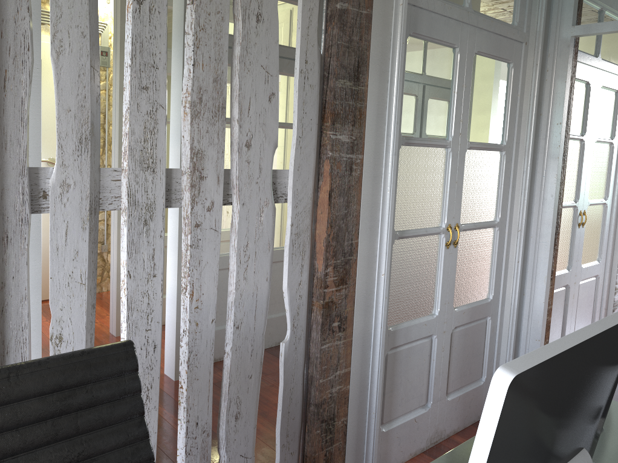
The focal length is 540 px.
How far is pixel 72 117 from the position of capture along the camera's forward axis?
4.48 ft

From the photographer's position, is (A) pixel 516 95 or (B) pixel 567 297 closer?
(A) pixel 516 95

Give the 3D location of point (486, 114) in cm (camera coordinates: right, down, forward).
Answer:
(90, -59, 269)

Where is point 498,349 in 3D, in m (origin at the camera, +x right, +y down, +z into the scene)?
(1.07, 0.67, 3.07)

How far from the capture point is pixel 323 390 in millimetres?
2094

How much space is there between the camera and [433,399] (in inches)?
107

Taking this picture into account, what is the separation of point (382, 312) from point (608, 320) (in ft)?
4.42

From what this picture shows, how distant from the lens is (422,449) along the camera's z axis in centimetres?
271

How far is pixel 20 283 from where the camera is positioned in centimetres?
135

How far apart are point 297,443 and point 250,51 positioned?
4.79 ft

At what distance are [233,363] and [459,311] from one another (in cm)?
138

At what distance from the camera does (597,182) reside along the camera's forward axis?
12.4 ft

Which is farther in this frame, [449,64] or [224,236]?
[224,236]

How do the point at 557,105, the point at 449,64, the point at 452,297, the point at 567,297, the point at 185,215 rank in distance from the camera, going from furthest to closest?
the point at 567,297
the point at 557,105
the point at 452,297
the point at 449,64
the point at 185,215

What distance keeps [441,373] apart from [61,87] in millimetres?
2182

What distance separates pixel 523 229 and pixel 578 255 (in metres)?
1.00

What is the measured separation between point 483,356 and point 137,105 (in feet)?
7.77

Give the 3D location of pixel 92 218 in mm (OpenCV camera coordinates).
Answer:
(-585, -36, 1448)

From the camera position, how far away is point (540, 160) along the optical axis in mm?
2952

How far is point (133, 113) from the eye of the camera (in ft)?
4.82

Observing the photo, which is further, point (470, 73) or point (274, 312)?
point (274, 312)

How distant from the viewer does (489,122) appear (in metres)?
2.72

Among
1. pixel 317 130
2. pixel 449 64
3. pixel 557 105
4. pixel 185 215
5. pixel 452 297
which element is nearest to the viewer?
pixel 185 215
